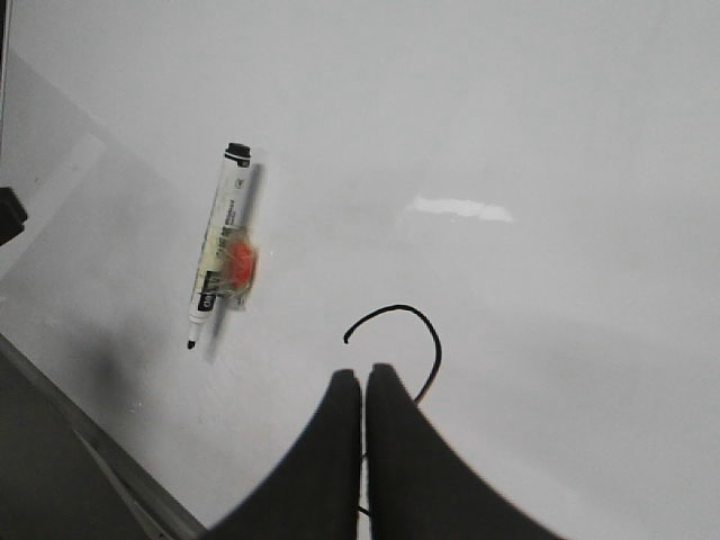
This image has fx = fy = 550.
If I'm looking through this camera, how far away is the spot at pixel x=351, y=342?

The camera is 296 millimeters from the spot at pixel x=351, y=342.

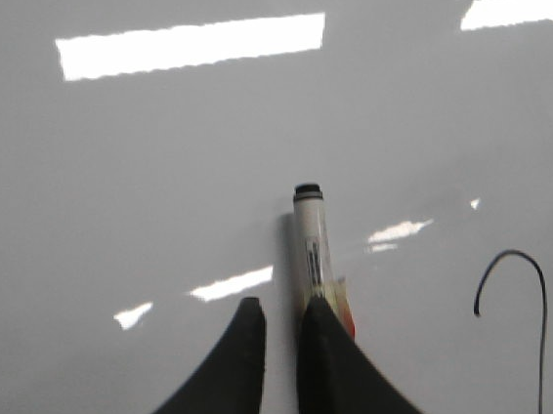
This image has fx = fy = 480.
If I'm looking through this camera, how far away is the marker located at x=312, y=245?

The camera is 228 millimeters from the marker located at x=312, y=245.

